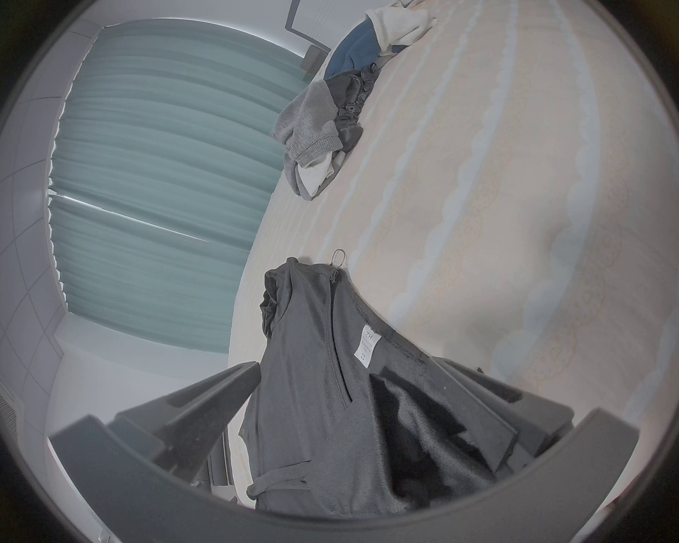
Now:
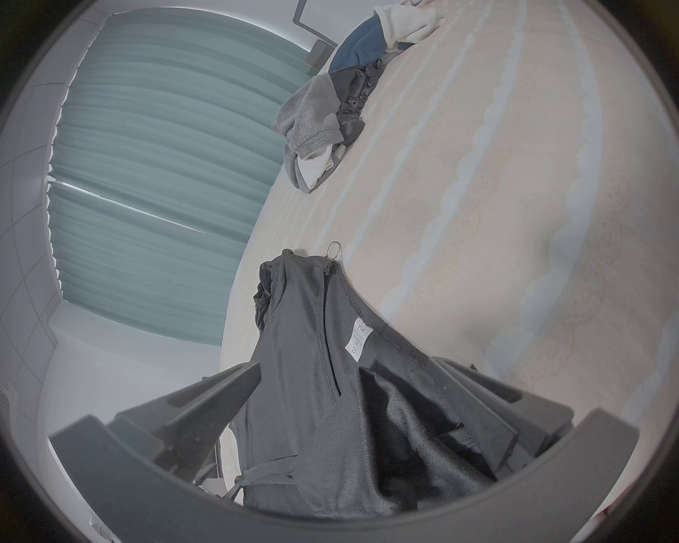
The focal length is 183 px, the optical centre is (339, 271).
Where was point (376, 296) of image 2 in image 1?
[383, 303]
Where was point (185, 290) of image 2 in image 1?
[190, 299]
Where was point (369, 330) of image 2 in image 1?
[377, 337]
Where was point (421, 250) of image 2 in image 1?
[425, 257]
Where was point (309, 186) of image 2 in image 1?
[310, 193]
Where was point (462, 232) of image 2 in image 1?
[464, 238]
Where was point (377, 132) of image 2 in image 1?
[376, 138]
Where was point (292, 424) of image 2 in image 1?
[304, 430]
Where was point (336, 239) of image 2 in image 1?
[340, 247]
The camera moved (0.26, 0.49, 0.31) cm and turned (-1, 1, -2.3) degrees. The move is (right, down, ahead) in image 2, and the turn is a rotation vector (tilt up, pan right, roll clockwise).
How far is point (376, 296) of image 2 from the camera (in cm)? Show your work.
In image 1: (383, 303)
Lens distortion: small
With the camera's turn undone = (383, 303) rotated by (1, -1, 2.3) degrees = (378, 301)
Parallax in y = 301 - 296 = 5 px, too small to triangulate
Depth by eye ≈ 14.8 cm
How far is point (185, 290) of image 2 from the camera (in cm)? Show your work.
In image 1: (190, 299)
Lens distortion: too large to triangulate
Depth by eye ≈ 154.5 cm
